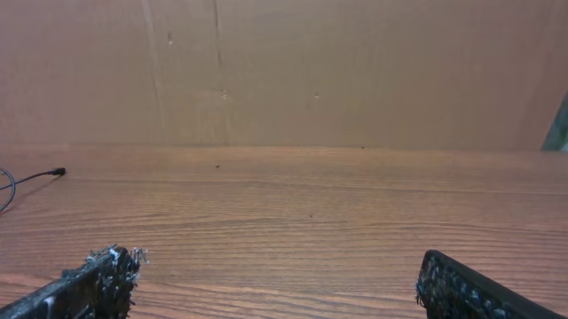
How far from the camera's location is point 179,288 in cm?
30.2

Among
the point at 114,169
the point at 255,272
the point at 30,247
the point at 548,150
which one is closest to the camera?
the point at 255,272

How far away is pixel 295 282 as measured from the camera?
0.306 metres

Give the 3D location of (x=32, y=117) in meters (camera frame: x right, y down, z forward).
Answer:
(-0.580, -0.095, 0.664)

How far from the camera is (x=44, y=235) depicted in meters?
0.384

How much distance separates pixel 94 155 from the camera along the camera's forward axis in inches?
24.15

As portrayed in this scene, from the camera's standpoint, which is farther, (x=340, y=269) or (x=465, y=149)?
(x=465, y=149)

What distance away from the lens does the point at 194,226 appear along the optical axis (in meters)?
0.394

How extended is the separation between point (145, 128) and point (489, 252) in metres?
0.659

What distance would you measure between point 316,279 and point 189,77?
47.2cm

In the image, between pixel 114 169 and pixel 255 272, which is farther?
pixel 114 169

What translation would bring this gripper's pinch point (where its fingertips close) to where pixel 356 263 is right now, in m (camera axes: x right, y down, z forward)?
(0.086, 0.086, 0.233)

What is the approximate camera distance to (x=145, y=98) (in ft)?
2.040

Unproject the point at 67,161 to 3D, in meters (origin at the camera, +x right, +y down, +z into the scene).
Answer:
(-0.441, 0.007, 0.589)

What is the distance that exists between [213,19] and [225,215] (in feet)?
1.233

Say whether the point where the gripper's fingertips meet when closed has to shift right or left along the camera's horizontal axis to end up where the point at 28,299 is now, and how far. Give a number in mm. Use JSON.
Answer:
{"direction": "left", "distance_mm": 52}

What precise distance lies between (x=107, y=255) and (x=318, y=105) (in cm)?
54.6

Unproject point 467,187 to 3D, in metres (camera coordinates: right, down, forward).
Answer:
(0.305, 0.048, 0.468)

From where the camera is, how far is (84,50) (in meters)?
0.590

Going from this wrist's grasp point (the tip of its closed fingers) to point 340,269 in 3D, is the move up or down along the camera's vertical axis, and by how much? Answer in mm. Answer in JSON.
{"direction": "down", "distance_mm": 90}

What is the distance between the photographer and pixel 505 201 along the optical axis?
430 millimetres

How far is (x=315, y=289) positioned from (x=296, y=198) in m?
0.172

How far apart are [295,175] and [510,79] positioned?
45.0 centimetres

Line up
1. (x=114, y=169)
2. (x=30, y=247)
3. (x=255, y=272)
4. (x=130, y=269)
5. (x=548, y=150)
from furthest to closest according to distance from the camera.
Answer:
(x=548, y=150) → (x=114, y=169) → (x=30, y=247) → (x=255, y=272) → (x=130, y=269)

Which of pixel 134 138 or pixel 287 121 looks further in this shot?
pixel 134 138

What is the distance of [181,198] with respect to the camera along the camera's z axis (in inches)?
18.09

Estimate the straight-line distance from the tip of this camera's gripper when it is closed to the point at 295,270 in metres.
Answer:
0.244
